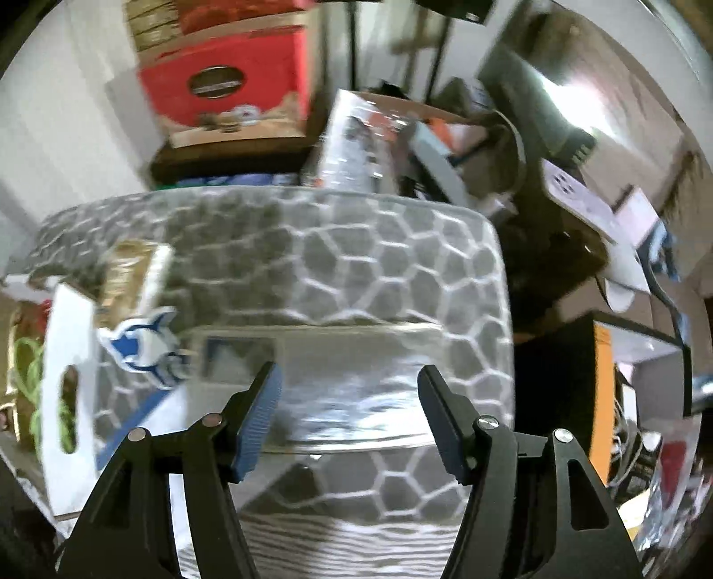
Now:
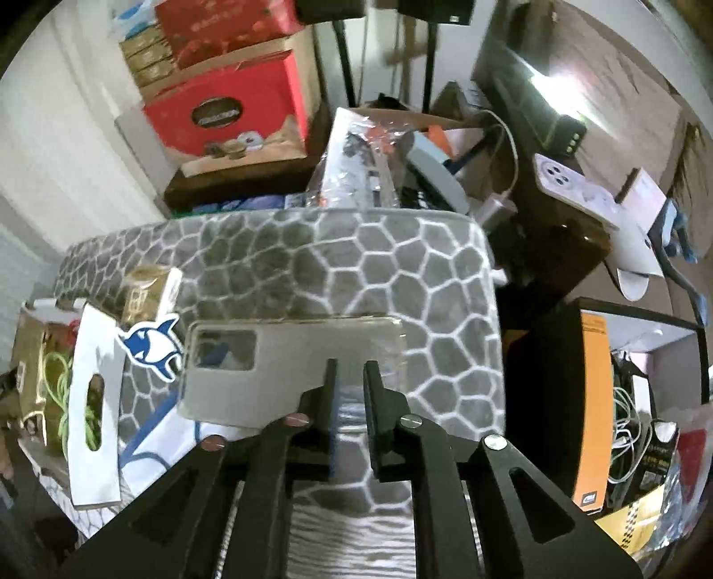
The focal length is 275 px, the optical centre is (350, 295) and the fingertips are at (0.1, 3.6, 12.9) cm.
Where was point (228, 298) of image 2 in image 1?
[224, 283]
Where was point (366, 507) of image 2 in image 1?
[376, 515]
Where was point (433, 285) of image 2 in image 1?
[449, 283]
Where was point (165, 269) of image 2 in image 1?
[152, 245]
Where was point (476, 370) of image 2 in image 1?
[489, 374]
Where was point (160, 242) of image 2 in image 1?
[146, 214]
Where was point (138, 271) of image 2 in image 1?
[121, 245]
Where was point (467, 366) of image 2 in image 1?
[480, 370]
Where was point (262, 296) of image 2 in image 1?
[264, 283]
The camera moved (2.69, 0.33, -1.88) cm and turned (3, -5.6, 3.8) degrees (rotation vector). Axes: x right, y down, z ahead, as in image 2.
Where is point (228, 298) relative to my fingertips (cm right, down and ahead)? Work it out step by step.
In image 1: (224, 283)
Lens distortion: small
Corrected for the turn = (224, 283) rotated by (-3, 5.6, -3.8) degrees = (255, 305)
Parallax in x = 255 − 228 = 27 px
Pixels from centre = 255 − 350 = -95 px
Depth = (focal length × move right − pixels from centre × move ahead) ÷ parallax = (275 × 2.69 − (-95) × (-1.88)) ÷ 27 = (739.75 − 178.6) ÷ 27 = 561.15 ÷ 27 = 20.8 cm
Right of the camera ≈ -9.8 cm
Down from the camera ≈ 0.3 cm
From the fingertips = (right, down, depth) − fingertips = (-9.8, 0.3, 20.8) − (0.1, 3.6, 12.9) = (-9.9, -3.3, 7.9) cm
Between the fingers? no
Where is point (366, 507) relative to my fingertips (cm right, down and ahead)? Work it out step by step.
In image 1: (376, 515)
Lens distortion: too large to triangulate
Estimated depth ≈ 13.8 cm
Right of the camera ≈ 1.1 cm
Down from the camera ≈ 13.7 cm
From the fingertips = (right, down, depth) − fingertips = (1.1, 13.7, 13.8) − (0.1, 3.6, 12.9) = (1.0, 10.1, 0.9) cm
Between the fingers? no
